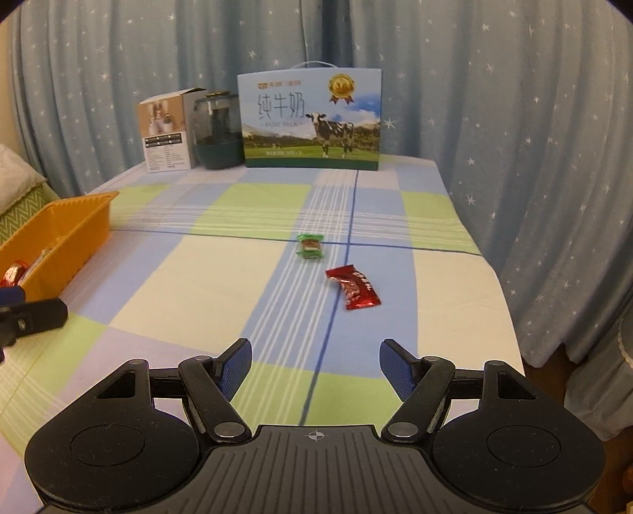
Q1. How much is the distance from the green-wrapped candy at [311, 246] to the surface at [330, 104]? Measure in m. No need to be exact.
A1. That's roughly 0.32 metres.

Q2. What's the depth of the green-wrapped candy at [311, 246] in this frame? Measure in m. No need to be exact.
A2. About 0.32 metres.

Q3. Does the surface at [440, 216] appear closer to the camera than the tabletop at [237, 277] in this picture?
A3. No.

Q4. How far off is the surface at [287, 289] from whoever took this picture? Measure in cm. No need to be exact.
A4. It's roughly 29 centimetres from the lens.

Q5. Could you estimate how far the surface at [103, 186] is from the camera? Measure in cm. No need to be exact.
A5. That's 59 centimetres.

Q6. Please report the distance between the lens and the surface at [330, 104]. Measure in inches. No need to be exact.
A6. 19 inches from the camera.

